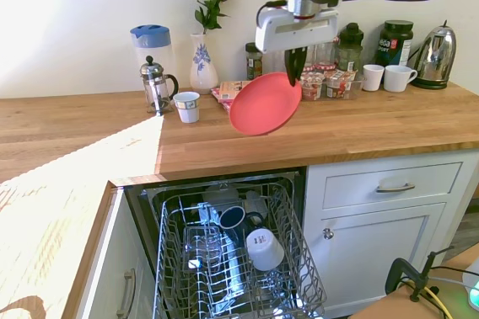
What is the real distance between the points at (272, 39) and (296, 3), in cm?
8.2
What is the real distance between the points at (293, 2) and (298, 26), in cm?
6.1
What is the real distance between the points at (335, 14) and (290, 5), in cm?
12.0
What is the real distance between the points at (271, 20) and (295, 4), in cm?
5.6
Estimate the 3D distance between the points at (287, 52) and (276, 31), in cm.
6.8
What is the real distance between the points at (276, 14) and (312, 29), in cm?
10.0
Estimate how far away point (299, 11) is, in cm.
67.9
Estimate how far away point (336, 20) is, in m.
0.750
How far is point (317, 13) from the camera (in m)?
0.717
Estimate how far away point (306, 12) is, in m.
0.682
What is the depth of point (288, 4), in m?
0.677
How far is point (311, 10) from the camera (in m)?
0.683
